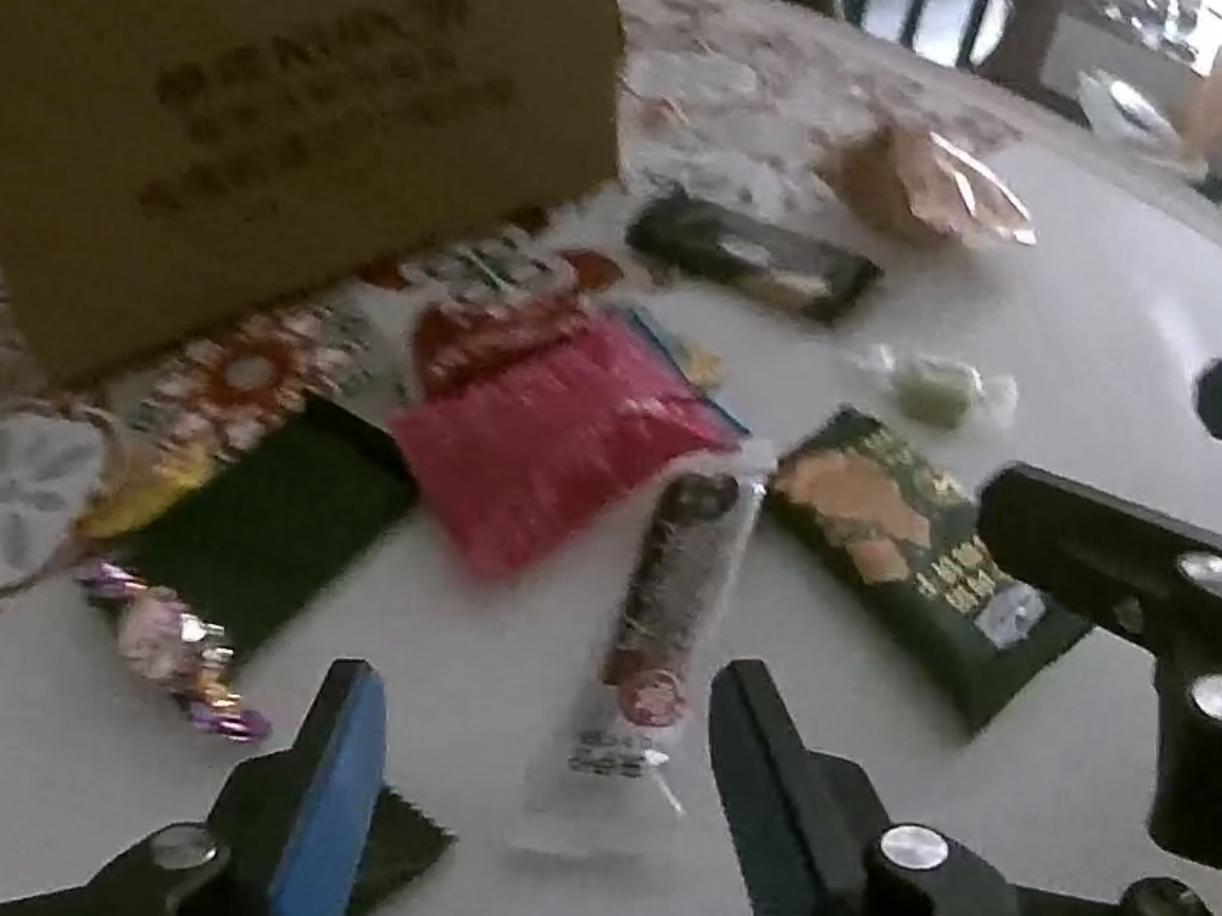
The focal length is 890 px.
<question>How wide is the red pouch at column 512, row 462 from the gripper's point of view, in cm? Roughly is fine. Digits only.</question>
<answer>4</answer>
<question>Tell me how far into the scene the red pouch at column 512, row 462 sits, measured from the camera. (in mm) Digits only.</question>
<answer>215</answer>
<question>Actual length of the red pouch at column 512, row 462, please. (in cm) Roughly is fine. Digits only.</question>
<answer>7</answer>
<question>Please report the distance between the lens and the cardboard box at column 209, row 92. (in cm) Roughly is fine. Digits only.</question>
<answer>24</answer>
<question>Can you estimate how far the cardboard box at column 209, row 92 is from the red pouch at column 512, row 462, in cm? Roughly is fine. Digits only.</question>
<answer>15</answer>
